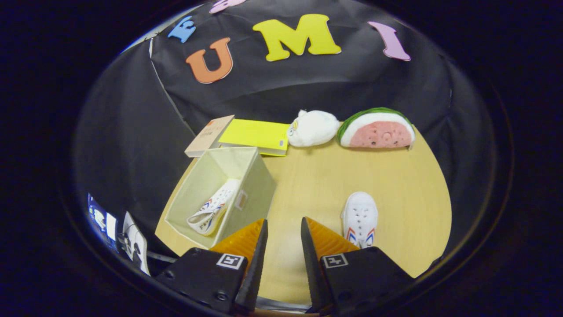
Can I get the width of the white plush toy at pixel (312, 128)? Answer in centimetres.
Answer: 18.1 cm wide.
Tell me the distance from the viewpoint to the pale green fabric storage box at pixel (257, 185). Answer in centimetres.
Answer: About 33.0 cm.
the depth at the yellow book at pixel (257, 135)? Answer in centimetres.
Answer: Depth: 52.2 cm.
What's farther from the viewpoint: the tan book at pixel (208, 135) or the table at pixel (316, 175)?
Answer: The tan book lies farther out.
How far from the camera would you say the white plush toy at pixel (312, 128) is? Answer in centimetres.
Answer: Approximately 46.4 cm.
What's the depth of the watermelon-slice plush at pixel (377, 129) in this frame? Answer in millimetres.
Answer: Roughly 378 mm from the viewpoint.
